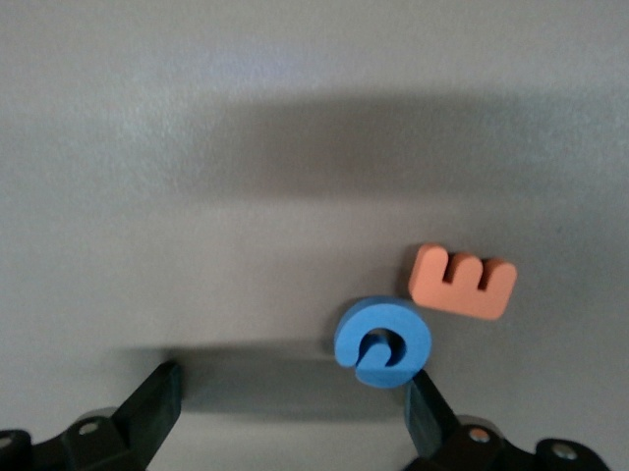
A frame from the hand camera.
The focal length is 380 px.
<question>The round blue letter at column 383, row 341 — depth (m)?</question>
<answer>Roughly 0.136 m.</answer>
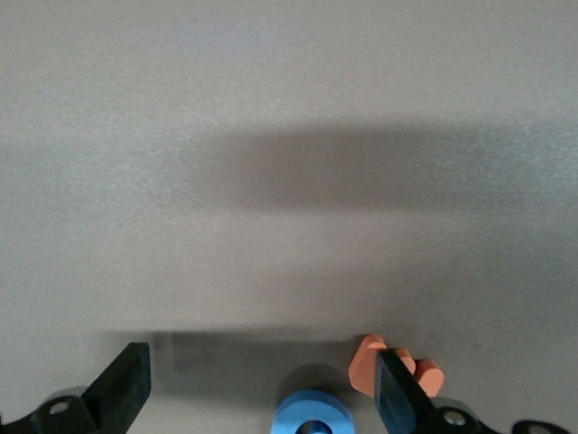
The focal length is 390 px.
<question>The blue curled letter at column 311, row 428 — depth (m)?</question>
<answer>Roughly 0.152 m.</answer>
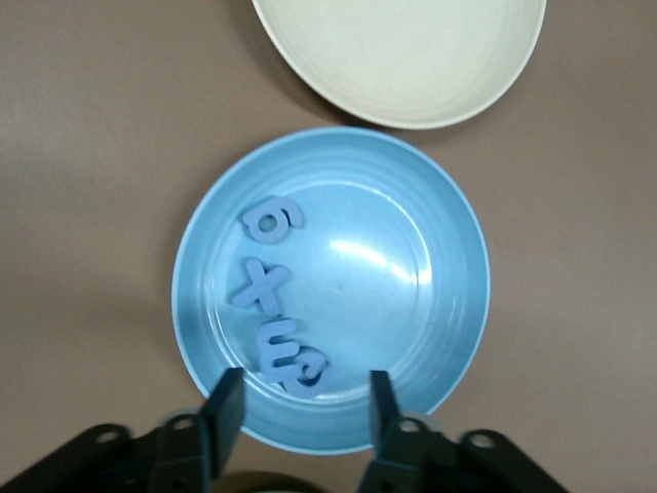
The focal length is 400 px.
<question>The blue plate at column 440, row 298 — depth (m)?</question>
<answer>Roughly 0.274 m.</answer>
